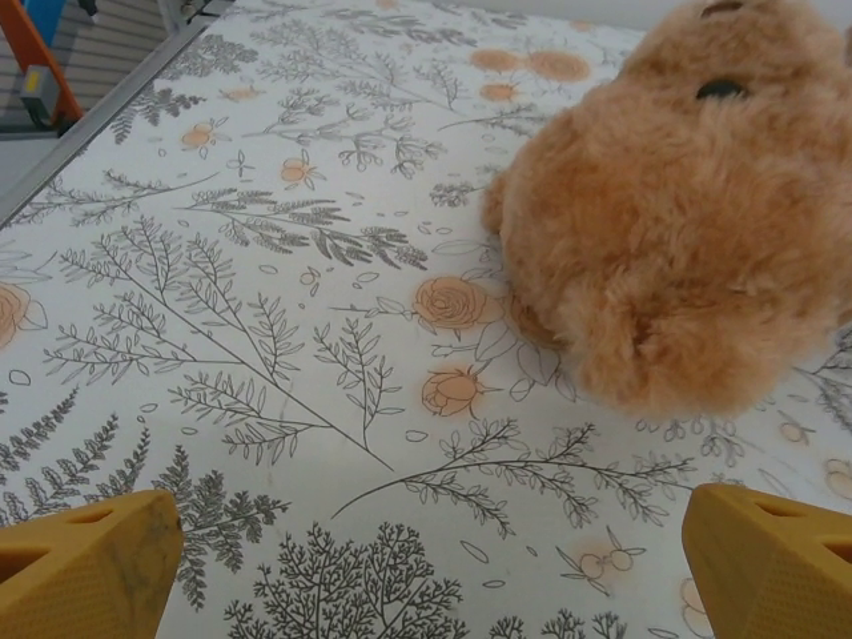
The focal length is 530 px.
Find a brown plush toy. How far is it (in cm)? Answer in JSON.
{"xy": [672, 218], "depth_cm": 13.0}
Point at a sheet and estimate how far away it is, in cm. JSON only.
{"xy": [261, 320], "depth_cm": 19.5}
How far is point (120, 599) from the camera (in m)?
0.078
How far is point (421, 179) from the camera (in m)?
0.252
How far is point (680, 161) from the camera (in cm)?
13.2
